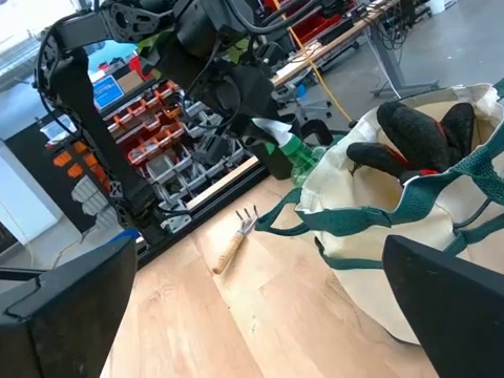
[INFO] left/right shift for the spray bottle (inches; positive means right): +4.1
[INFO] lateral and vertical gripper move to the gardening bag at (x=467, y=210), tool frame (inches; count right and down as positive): (+5.5, +1.2)
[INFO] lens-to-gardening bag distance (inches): 8.3
